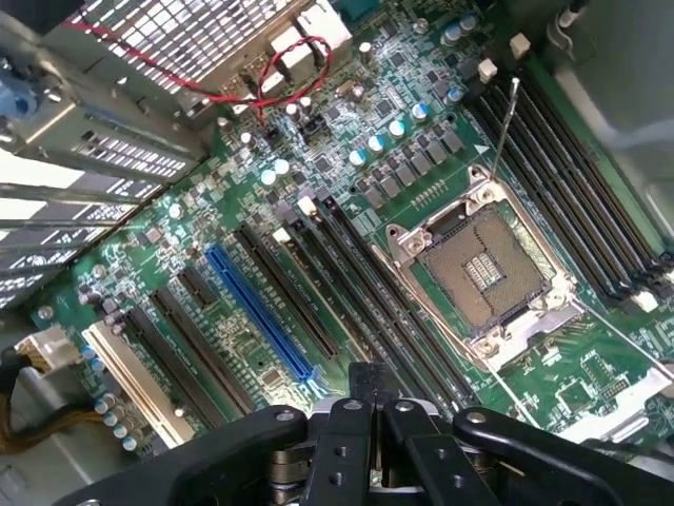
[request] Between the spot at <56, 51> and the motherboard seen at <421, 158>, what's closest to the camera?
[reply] The spot at <56, 51>.
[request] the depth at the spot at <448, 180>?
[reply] 228 mm.
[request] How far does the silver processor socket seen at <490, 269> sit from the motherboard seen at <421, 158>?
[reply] 72 mm.
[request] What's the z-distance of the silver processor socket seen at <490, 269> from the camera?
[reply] 230 mm.
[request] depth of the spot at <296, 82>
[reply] 224 mm.
